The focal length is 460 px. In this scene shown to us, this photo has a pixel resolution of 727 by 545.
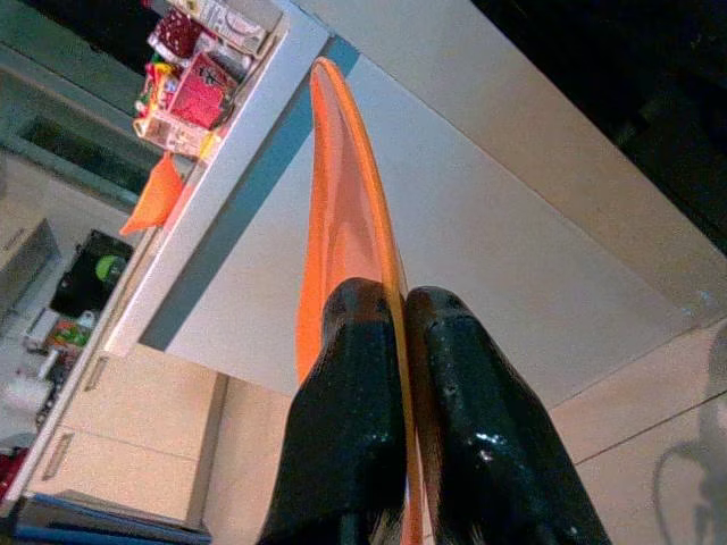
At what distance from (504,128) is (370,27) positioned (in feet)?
0.611

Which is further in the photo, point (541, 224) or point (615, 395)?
point (615, 395)

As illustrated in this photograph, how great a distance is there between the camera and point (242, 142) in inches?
19.43

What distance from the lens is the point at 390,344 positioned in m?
0.071

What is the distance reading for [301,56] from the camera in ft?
1.451

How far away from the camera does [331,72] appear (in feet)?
0.513

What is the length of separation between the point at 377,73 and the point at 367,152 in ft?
1.304

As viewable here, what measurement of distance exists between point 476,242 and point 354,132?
531 millimetres

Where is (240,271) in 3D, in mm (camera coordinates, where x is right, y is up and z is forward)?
(-168, -6, 628)

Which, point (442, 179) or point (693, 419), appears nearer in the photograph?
point (442, 179)

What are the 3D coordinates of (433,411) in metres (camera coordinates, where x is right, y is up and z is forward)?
(0.010, -0.021, 0.067)

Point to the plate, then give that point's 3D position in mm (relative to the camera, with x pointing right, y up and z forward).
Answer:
[342,217], at (-8, 20, 182)

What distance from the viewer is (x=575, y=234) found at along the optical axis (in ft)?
2.077

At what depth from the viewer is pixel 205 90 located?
79.1 cm

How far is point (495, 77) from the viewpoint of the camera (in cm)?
47.6

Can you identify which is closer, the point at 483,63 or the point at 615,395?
the point at 483,63

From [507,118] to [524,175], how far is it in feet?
0.271

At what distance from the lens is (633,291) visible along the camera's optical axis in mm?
722
